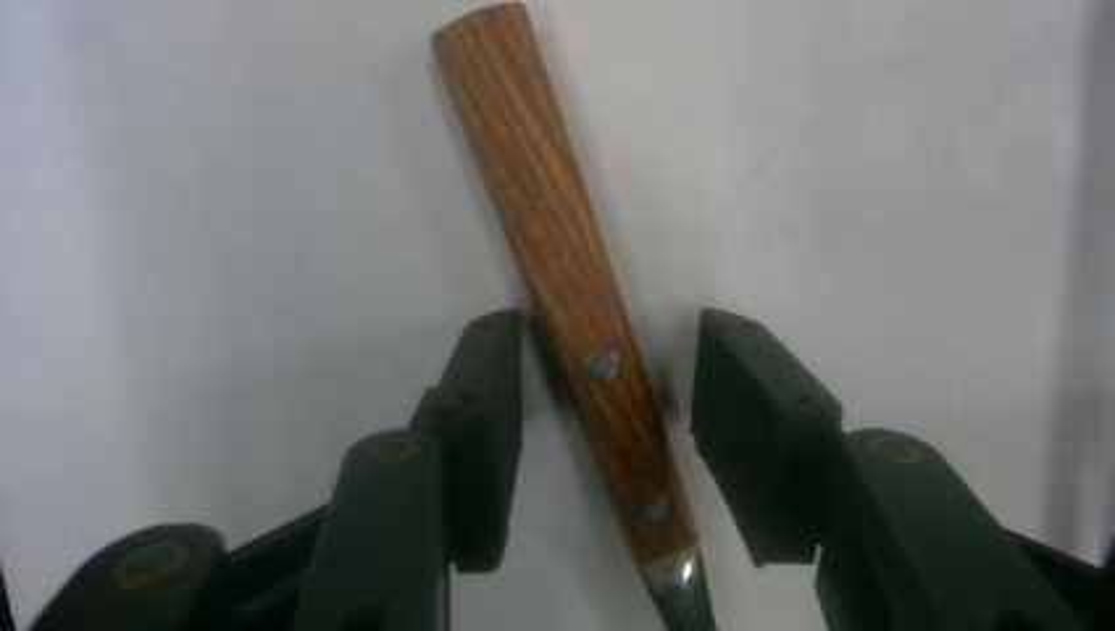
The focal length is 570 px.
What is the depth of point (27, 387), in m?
0.11
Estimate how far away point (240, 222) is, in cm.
10.5
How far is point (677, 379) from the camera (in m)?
0.11
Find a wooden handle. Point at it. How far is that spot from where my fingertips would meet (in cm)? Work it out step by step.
Where the fingertips would meet: at (601, 349), depth ≈ 11.2 cm
Wooden handle: at (485, 46), depth ≈ 8.9 cm
Ahead = object depth − fingertip depth = 8.9 − 11.2 = -2.3 cm
Right of the fingertips ≈ -2.0 cm
Down from the fingertips ≈ -4.9 cm
Straight-line distance = √(ahead² + right² + down²) = √((-2.3)² + (-2.0)² + (-4.9)²) = 5.8 cm
